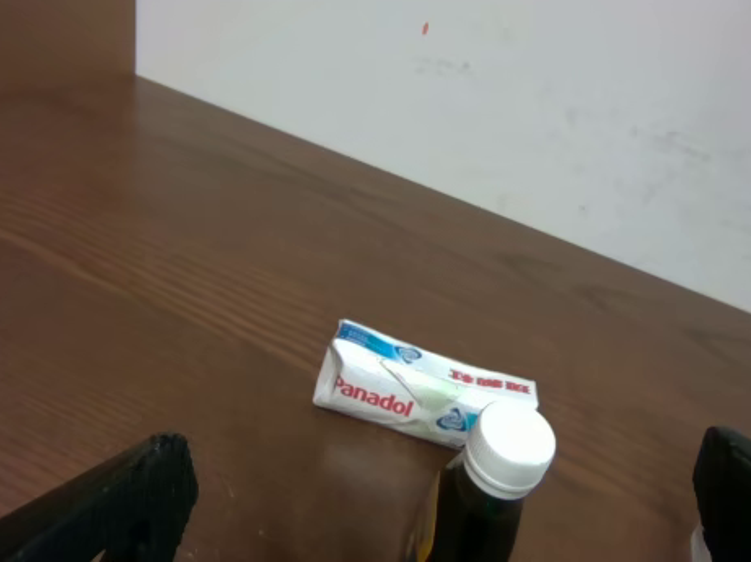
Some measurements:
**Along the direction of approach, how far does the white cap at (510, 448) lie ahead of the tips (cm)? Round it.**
7cm

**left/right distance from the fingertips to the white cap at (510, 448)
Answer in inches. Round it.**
1in right

